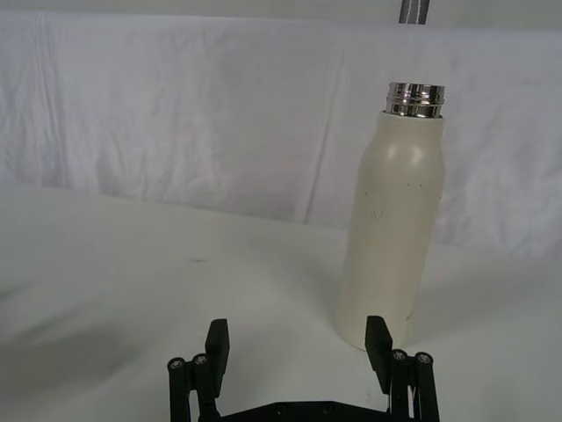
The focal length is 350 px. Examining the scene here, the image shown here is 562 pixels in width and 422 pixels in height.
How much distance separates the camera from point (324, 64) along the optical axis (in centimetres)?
52.7

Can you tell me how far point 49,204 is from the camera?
577 millimetres

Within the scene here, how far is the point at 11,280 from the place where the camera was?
376 millimetres

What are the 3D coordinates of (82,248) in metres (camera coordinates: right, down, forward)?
(-0.263, 0.042, 0.450)

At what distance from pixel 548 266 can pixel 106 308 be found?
578 millimetres

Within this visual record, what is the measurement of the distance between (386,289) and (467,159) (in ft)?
1.175

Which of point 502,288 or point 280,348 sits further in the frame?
point 502,288

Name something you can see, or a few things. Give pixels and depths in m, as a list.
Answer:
- bottle (392, 221): 0.259 m

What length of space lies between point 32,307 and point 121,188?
393 millimetres

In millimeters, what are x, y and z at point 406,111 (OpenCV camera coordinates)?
(87, -75, 245)

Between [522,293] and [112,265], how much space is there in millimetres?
503

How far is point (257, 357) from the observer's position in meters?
0.298

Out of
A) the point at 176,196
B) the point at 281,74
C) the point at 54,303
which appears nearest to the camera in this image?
the point at 54,303

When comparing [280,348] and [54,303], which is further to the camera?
[54,303]

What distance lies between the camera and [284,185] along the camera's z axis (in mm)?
613

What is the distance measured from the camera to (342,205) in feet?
1.971

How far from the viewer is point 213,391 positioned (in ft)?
0.463

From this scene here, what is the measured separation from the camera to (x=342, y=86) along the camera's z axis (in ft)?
1.743
